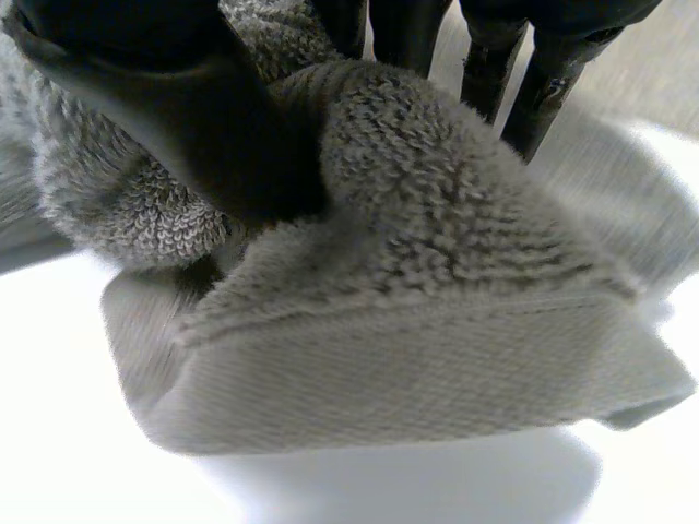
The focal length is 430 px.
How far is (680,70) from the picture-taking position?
515 mm

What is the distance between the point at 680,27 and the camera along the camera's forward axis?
19.82 inches

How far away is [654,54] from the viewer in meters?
0.527
